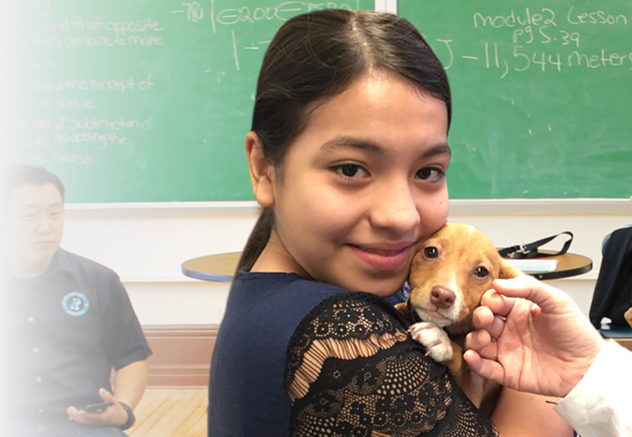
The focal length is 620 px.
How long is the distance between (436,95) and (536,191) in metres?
3.05

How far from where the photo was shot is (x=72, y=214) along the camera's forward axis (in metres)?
3.59

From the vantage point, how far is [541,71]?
3615 millimetres

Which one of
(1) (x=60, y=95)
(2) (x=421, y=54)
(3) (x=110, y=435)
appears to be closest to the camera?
(2) (x=421, y=54)

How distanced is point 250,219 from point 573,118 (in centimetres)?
199

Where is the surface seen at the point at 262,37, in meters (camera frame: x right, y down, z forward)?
(-0.31, -1.06, 3.61)

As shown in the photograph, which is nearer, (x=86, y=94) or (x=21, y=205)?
(x=21, y=205)

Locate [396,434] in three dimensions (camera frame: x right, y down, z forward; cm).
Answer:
(9, 24, 69)

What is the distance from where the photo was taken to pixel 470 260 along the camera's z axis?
921 mm

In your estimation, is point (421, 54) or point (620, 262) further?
point (620, 262)

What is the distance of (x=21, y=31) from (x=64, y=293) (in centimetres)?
195

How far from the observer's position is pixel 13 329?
2365mm

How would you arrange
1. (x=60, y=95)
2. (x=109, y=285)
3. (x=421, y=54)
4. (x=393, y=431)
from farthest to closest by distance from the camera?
(x=60, y=95) > (x=109, y=285) > (x=421, y=54) > (x=393, y=431)

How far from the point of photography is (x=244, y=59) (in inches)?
142

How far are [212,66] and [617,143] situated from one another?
2415 mm

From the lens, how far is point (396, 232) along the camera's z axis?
2.56 ft

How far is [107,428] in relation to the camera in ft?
7.13

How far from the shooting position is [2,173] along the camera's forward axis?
102 inches

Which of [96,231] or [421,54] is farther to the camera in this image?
[96,231]

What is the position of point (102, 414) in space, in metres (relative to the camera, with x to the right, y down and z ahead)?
(-0.76, 0.70, 2.19)

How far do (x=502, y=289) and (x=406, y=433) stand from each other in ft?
0.88

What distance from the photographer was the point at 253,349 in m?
0.71

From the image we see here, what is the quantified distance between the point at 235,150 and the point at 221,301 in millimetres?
910
